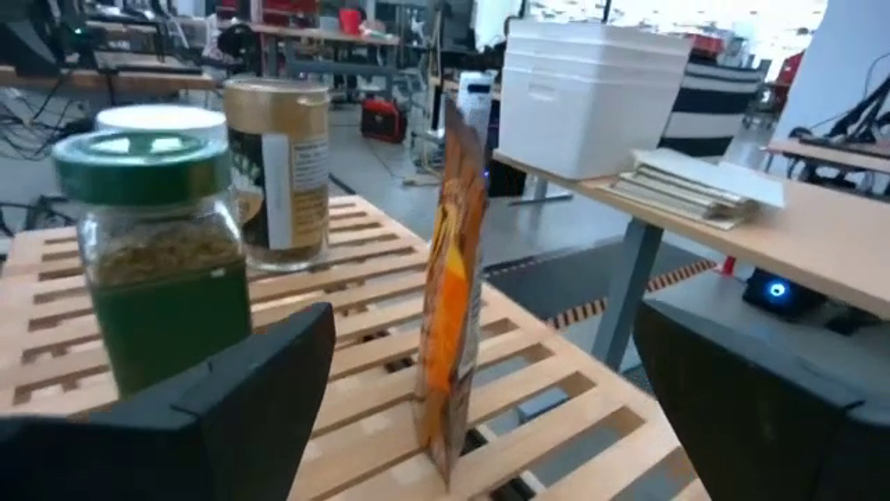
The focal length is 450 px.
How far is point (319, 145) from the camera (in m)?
0.27
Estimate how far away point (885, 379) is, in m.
1.80
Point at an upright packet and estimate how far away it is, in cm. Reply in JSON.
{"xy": [452, 280], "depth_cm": 13.2}
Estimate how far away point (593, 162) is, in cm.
102.5
